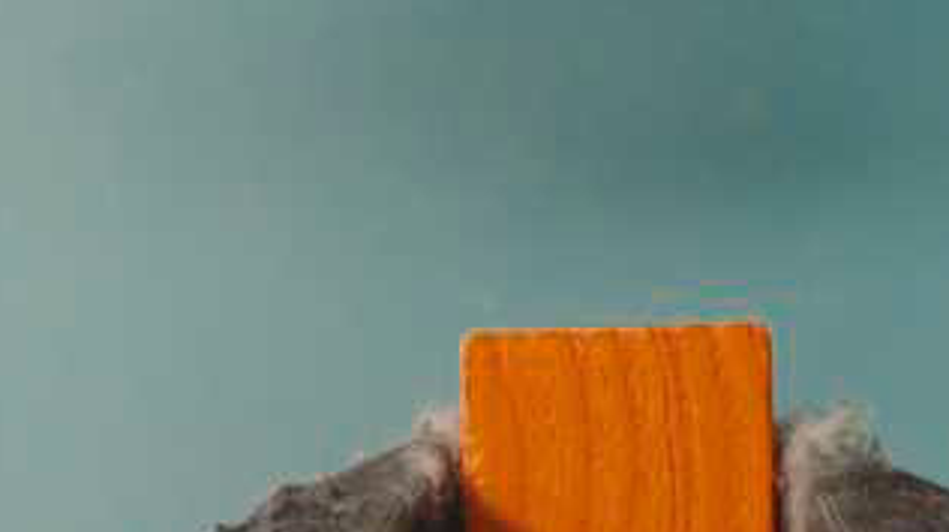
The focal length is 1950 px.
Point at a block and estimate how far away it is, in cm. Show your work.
Position in the image: (617, 482)
Endpoints: (464, 490), (776, 478)
Apparent size = √((776 − 464)² + (490 − 478)²) = 312 px
Real size ≈ 2.4 cm
Depth = focal length × real size / apparent size = 1950 × 2.4 / 312 = 15.0 cm
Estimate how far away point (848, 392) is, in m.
0.31
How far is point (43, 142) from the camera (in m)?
0.32
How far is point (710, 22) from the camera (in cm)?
32.0
